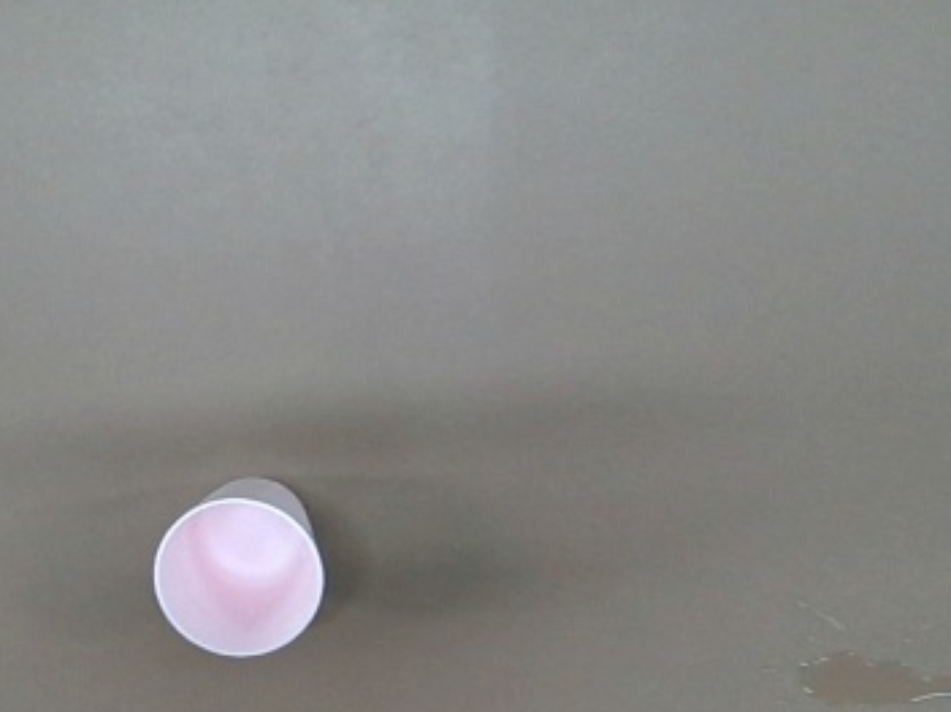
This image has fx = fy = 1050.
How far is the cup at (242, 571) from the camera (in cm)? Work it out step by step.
True size ≈ 8.5 cm
Edge pixels: (164, 611), (314, 536)
Apparent size = sqrt((314 - 164)^2 + (611 - 536)^2) = 168 px
Depth = focal length * true size / apparent size = 1050 * 8.5 / 168 = 53.1 cm
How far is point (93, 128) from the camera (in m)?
0.502
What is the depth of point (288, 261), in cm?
51.7
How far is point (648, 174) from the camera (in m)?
0.504
